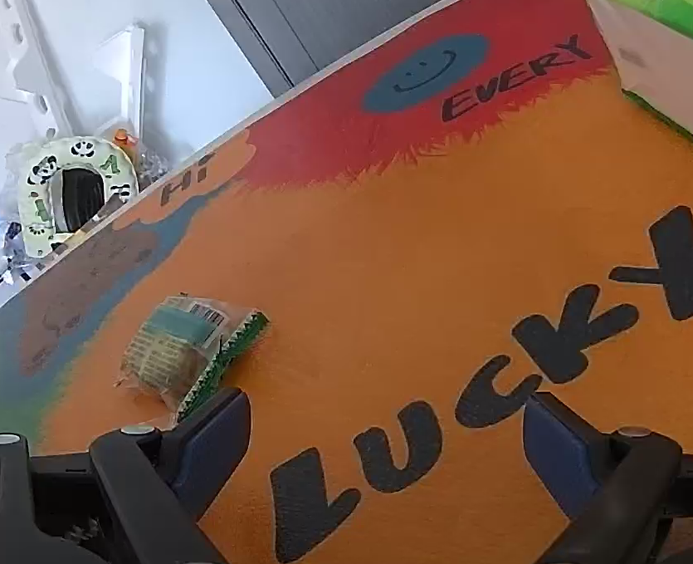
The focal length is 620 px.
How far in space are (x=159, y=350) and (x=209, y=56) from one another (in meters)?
1.710

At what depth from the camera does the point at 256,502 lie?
21.2cm

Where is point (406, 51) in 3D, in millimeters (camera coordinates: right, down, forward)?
(44, -173, 444)

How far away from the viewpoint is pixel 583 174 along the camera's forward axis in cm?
23.9

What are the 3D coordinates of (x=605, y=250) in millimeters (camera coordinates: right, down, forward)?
(91, -11, 205)

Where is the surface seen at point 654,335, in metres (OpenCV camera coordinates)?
(0.093, 0.017, 0.170)

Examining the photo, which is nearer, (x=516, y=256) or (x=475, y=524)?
(x=475, y=524)

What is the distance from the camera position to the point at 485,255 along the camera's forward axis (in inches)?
9.40

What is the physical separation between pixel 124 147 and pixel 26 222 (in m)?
0.365

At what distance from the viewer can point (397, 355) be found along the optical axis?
0.227m

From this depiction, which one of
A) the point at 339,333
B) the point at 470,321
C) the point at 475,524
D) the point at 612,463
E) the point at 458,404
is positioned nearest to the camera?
the point at 612,463

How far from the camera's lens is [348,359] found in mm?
240

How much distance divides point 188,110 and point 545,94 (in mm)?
1746

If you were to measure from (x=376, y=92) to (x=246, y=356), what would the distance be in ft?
0.739

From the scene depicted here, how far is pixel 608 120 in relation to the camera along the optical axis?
0.833 feet

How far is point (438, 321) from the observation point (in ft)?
0.747

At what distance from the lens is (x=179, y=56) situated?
1775 millimetres

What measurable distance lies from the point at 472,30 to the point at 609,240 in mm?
259

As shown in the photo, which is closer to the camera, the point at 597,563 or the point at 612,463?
the point at 597,563

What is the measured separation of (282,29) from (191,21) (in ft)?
0.931

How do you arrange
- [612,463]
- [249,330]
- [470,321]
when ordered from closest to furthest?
[612,463] → [470,321] → [249,330]

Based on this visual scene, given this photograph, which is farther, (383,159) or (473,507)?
(383,159)

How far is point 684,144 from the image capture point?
0.712 ft
